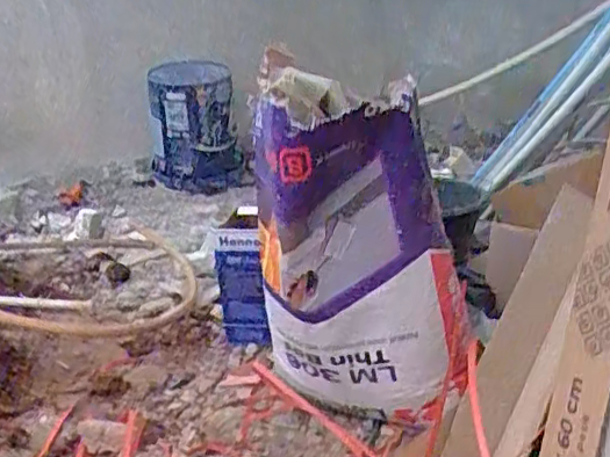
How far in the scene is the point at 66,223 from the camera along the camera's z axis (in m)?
1.984

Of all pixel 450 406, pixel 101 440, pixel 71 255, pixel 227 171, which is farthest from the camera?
pixel 227 171

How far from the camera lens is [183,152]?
2.165 meters

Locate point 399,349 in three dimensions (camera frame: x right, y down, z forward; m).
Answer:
(0.126, 0.163, 0.902)

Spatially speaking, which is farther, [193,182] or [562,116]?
[193,182]

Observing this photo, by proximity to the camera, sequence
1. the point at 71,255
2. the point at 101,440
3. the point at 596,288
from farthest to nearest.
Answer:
the point at 71,255, the point at 101,440, the point at 596,288

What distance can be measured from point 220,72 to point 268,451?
50.28 inches

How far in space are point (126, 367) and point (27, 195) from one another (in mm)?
1128

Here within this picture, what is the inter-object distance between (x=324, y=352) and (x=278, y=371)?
0.169m

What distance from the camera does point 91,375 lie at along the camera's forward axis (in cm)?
119.0

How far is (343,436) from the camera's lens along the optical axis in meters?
0.971

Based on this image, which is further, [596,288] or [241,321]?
[241,321]

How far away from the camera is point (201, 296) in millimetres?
1482

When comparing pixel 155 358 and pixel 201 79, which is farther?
pixel 201 79

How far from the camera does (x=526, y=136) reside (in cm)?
135.0

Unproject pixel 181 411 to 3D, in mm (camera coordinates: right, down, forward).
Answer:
(-199, 297, 1104)

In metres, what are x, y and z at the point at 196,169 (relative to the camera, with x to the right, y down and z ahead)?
(-0.340, -0.185, 2.143)

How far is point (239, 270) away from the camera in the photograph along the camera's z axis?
117.6 cm

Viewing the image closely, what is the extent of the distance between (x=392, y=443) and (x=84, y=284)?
0.978 meters

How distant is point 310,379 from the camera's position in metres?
0.978

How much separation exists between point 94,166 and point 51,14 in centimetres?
51.9

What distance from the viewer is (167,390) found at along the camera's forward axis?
1.156m

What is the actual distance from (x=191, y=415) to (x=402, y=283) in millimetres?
448
